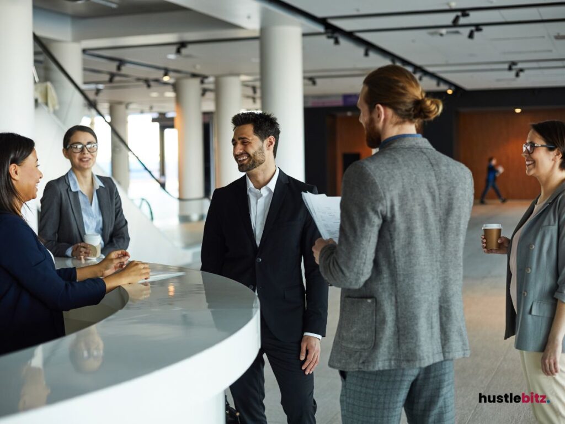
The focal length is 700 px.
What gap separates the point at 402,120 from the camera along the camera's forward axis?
84.1 inches

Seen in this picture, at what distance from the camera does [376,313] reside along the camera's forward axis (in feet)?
6.84

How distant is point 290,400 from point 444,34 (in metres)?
11.5

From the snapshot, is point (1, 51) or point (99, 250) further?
point (1, 51)

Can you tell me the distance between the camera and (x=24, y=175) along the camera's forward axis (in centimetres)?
252

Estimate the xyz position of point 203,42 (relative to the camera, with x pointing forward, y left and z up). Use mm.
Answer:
(14148, 1582, 3414)

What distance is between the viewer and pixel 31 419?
1373 mm

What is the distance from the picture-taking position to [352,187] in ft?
6.65

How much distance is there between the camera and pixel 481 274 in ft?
33.9

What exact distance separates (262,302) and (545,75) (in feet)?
65.3

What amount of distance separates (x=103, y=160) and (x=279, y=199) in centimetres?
821

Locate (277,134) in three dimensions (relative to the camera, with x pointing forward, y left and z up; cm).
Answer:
(323, 2, 36)

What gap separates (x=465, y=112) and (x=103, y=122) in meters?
20.2

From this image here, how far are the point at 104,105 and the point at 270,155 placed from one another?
27.8m

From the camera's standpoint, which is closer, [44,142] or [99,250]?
[99,250]

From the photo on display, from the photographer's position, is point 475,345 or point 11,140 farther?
point 475,345

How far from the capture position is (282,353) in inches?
118

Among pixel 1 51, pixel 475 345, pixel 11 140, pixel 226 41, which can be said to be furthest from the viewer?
pixel 226 41

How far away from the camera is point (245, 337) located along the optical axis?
2.04 metres

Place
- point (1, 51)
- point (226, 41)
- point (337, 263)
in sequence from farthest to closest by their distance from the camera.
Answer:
point (226, 41) → point (1, 51) → point (337, 263)

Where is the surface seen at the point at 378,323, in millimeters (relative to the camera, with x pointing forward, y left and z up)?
(2084, -284, -330)

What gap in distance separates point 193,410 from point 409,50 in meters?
14.3

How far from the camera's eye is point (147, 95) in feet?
85.7
